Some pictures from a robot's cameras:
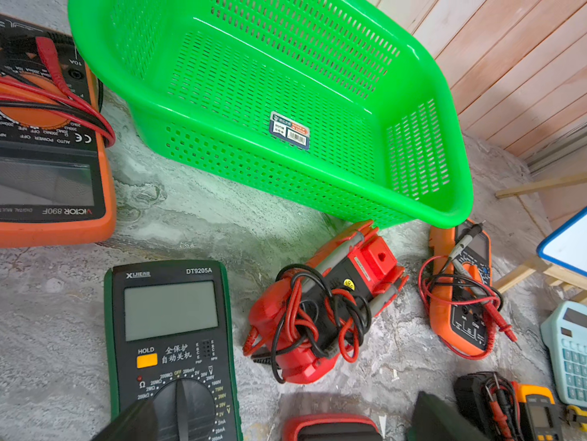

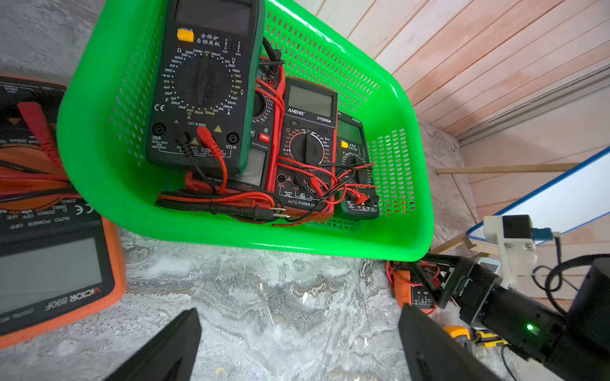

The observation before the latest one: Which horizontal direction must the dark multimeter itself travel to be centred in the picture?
right

